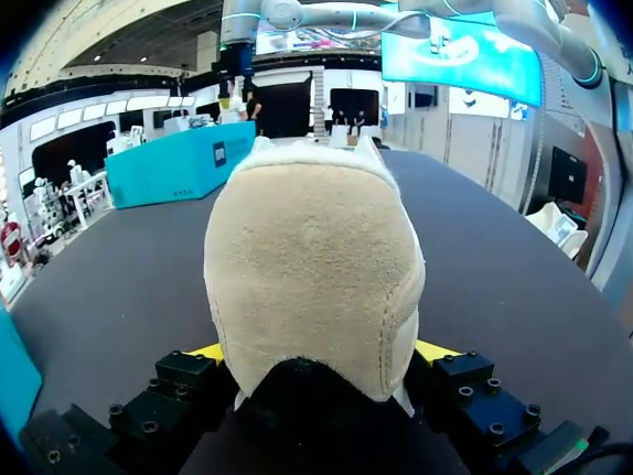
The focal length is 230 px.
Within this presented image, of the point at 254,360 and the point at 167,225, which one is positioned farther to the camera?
the point at 167,225

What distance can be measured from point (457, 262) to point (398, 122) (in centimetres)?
712.7

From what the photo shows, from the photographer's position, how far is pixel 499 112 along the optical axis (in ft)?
7.762

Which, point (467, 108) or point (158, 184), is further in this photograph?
point (467, 108)

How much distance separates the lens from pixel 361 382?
6.1 centimetres

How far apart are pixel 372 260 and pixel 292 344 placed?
3.3 centimetres

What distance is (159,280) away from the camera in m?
0.198

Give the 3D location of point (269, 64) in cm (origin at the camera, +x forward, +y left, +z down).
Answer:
(558.1, 147.5, -530.0)

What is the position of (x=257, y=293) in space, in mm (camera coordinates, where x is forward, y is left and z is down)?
(63, 17, 16)

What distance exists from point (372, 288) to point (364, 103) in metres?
7.504

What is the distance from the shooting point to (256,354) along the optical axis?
6.4cm

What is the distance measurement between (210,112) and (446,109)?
6.773 meters

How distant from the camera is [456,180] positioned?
517mm

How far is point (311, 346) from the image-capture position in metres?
0.062

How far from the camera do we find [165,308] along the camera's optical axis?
0.165 m

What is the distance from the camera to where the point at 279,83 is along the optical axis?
599.2 cm
